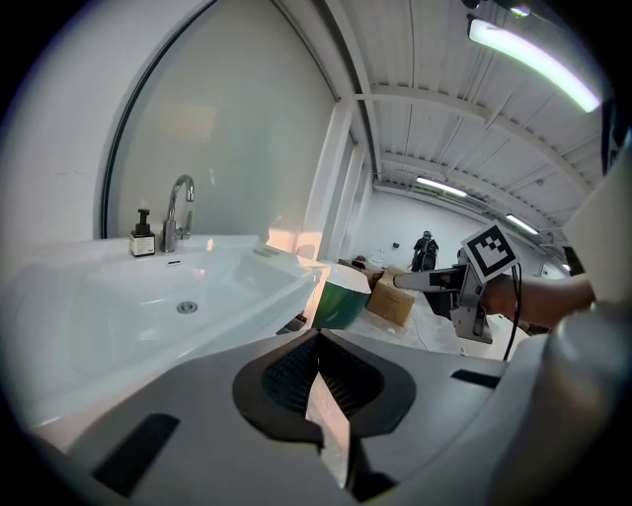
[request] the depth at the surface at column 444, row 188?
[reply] 295.3 cm or so.
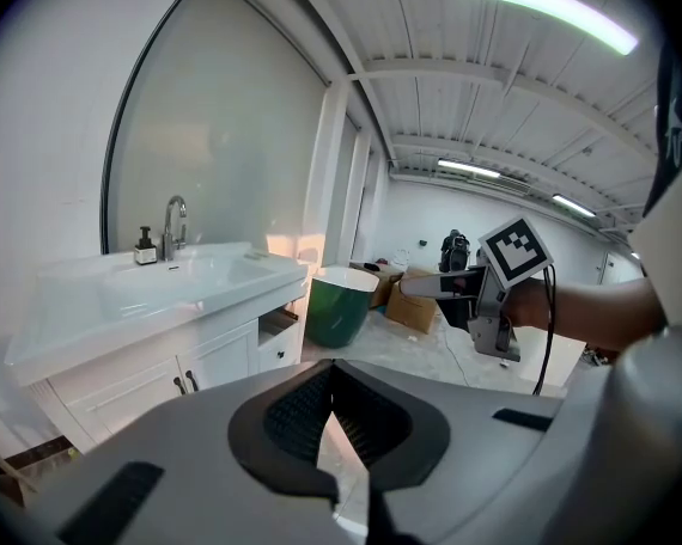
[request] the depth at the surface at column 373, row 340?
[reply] 177.6 cm or so.
